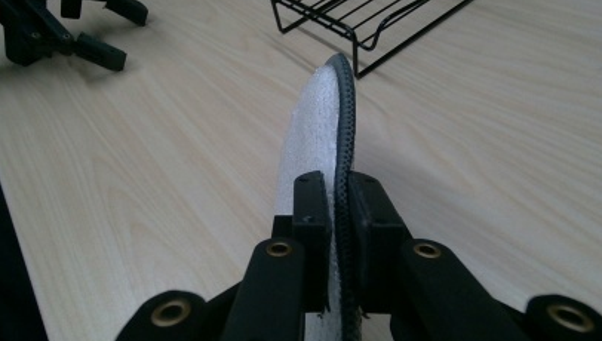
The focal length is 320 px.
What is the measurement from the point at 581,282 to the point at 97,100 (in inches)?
15.36

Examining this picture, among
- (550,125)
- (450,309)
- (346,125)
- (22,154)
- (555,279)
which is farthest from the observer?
(22,154)

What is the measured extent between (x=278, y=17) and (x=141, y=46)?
15.9 centimetres

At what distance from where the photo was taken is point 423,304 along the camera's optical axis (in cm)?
5.8

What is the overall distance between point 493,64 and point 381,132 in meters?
0.110

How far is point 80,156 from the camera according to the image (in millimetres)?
270

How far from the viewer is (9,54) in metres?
0.344

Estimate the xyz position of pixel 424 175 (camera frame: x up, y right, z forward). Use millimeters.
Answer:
(-3, 80, 206)

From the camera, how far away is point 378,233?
2.92 inches

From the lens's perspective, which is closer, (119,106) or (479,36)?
(479,36)

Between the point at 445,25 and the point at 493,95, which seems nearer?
the point at 493,95

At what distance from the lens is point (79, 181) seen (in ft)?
0.831

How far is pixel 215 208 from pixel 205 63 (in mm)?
165

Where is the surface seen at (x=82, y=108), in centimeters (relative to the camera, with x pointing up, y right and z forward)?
(5.9, -20.9, 30.6)

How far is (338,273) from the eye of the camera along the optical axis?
8.7 cm

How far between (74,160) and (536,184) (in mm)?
339

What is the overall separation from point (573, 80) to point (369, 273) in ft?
0.826

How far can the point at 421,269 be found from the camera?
0.064 meters

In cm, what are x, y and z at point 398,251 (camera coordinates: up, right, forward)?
(-1.9, 2.2, 7.4)

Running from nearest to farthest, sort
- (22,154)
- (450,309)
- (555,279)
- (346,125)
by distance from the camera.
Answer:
1. (450,309)
2. (346,125)
3. (555,279)
4. (22,154)

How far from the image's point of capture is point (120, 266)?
8.09 inches

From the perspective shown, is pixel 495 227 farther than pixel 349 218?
Yes

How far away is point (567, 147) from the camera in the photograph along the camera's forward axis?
0.201 meters
